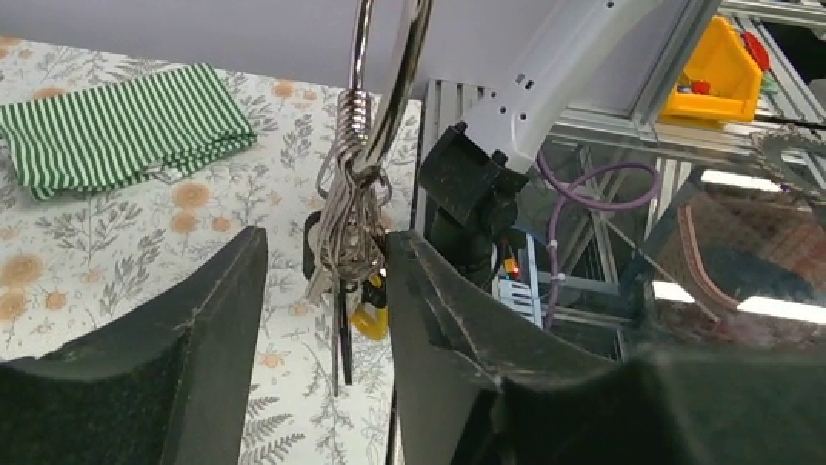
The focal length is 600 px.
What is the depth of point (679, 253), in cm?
65.5
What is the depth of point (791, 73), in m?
0.962
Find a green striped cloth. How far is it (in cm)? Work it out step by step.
Location: (109, 136)
Opposite edges: (12, 158), (238, 111)
Size in the image = √((238 - 12)² + (158 - 111)²) = 231 px
Physical size ≈ 25.7 cm
Distance from the camera = focal length · physical size / size in the image = 600 · 25.7 / 231 = 66.8 cm
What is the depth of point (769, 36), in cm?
104.2
